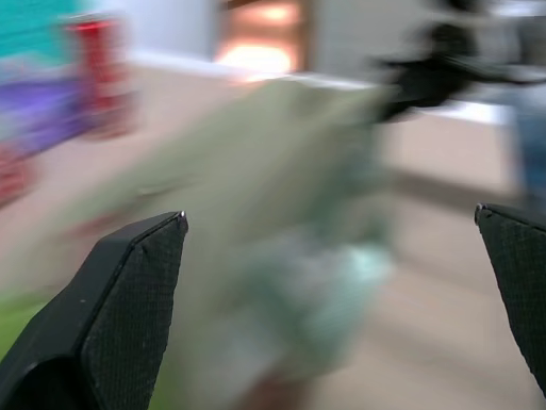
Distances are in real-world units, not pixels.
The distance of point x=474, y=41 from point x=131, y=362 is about 0.326 metres.
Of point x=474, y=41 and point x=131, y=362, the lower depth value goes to point x=131, y=362.
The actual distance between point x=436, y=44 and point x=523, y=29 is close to 0.075 metres.
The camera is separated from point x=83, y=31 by 0.461 metres.
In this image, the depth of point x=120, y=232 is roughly 0.084 metres.
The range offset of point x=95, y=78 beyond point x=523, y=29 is 0.170 metres.
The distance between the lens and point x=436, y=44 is 0.311 metres.
